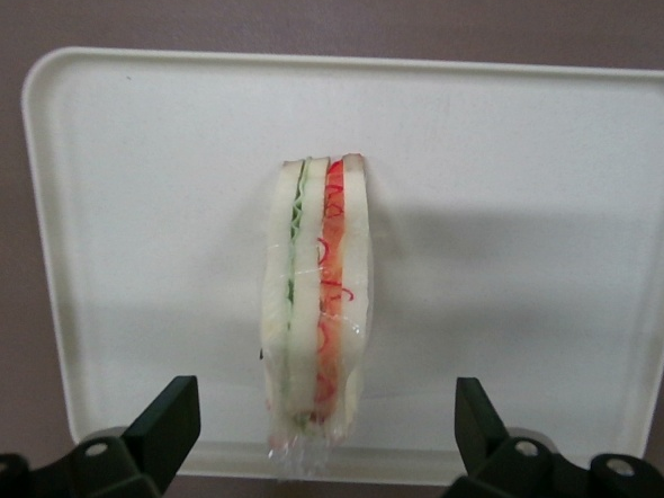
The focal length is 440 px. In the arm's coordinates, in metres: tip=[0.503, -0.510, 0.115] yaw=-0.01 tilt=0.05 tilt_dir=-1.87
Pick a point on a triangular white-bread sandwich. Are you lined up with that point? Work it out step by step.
Triangular white-bread sandwich: at (317, 304)
Spot straight below the gripper: (335, 355)
Error right in the image ≈ -0.008 m
Error up in the image ≈ 0.018 m
Image right, in the arm's axes = (cos(yaw), sin(yaw)) = (cos(-0.01), sin(-0.01)) = (1.000, -0.010)
Image up, in the arm's axes = (-sin(yaw), cos(yaw)) = (0.010, 1.000)
Move = error right * image right + error up * image up = -0.008 * (1.000, -0.010) + 0.018 * (0.010, 1.000) = (-0.008, 0.018) m
New position = tip + move = (0.503, -0.510) + (-0.008, 0.018) = (0.495, -0.492) m
Distance to move = sqrt((-0.008)^2 + 0.018^2) = 0.01970 m
Lined up (within 0.02 m)? 0.01970 < 0.02, so yes
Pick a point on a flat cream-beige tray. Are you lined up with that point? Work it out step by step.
Flat cream-beige tray: at (541, 192)
Spot straight below the gripper: (335, 355)
Error right in the image ≈ 0.116 m
Error up in the image ≈ 0.060 m
Image right, in the arm's axes = (cos(yaw), sin(yaw)) = (cos(-0.01), sin(-0.01)) = (1.000, -0.010)
Image up, in the arm's axes = (-sin(yaw), cos(yaw)) = (0.010, 1.000)
Move = error right * image right + error up * image up = 0.116 * (1.000, -0.010) + 0.060 * (0.010, 1.000) = (0.117, 0.059) m
New position = tip + move = (0.503, -0.510) + (0.117, 0.059) = (0.620, -0.451) m
Distance to move = sqrt(0.117^2 + 0.059^2) = 0.131 m
Lined up (within 0.02 m)? 0.131 >= 0.02, so no
